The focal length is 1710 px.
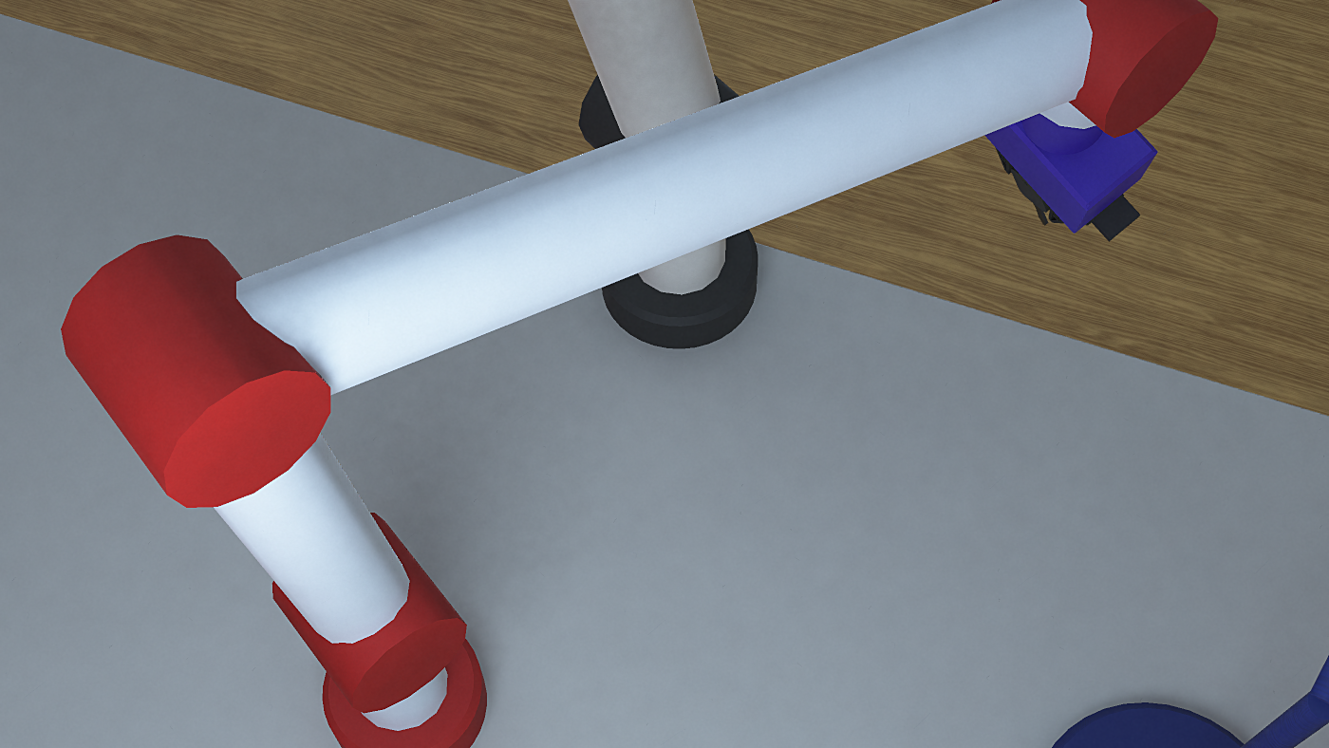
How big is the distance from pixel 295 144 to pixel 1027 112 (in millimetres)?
603

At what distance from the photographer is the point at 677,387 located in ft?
3.49

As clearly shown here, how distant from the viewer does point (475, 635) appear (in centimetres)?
98.4

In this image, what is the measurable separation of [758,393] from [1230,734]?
33.7 centimetres

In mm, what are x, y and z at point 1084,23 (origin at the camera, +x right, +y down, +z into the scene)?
(175, -146, 713)

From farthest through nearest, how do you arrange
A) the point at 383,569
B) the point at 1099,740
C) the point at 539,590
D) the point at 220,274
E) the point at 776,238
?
the point at 776,238 → the point at 539,590 → the point at 1099,740 → the point at 383,569 → the point at 220,274

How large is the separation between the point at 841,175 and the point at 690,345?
15.68 inches

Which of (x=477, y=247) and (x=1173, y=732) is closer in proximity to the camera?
(x=477, y=247)

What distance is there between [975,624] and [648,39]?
1.281 feet

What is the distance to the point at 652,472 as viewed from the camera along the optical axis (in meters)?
1.03

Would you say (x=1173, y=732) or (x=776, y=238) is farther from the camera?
(x=776, y=238)

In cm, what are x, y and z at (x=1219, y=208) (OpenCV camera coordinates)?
(65.0, -19.4, 200.2)

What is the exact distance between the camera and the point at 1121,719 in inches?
36.80

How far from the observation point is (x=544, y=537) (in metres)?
1.01

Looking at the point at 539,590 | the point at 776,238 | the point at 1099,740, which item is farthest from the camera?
the point at 776,238

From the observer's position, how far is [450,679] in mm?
934

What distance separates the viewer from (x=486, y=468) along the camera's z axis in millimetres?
1038

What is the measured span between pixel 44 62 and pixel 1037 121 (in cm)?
72.6

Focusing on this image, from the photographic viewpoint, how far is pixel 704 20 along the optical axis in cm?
215.9

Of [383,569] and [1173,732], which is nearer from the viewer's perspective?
[383,569]

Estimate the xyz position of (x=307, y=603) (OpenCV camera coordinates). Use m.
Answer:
(-0.159, 0.102, 0.759)

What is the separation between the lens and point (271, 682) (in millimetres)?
972

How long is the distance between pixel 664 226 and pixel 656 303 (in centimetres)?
40.6
